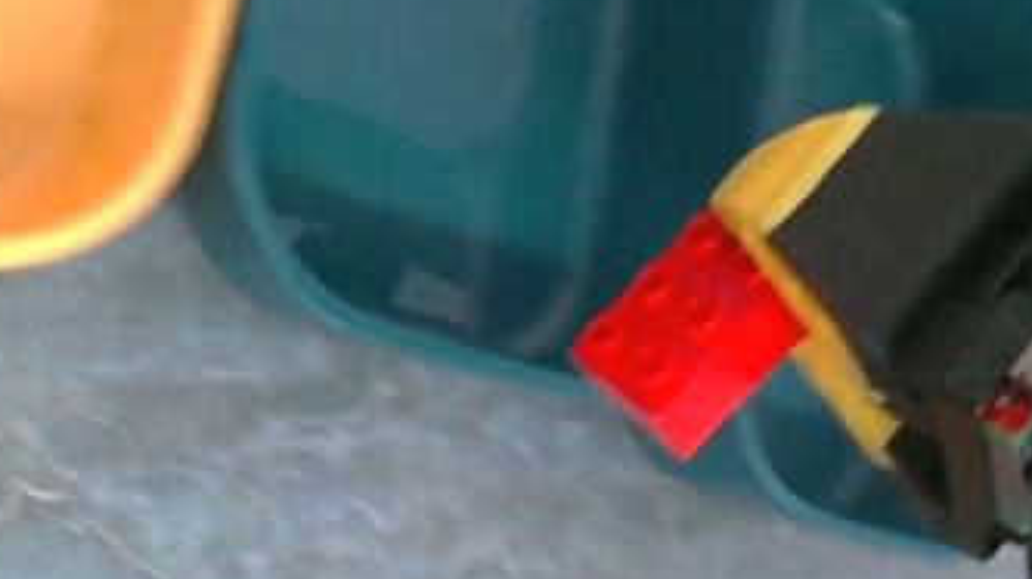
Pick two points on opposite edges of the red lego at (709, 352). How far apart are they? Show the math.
True size ≈ 3.5 cm
Endpoints: (637, 282), (750, 392)
Size in the image = √((750 - 637)² + (392 - 282)²) = 158 px
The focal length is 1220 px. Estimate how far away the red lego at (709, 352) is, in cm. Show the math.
Depth = focal length × true size / size in the image = 1220 × 3.5 / 158 = 27.0 cm
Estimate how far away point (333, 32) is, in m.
0.358
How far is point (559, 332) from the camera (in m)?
0.399
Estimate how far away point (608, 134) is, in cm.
41.5
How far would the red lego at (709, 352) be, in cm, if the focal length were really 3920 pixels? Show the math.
Depth = focal length × true size / size in the image = 3920 × 3.5 / 158 = 86.8 cm
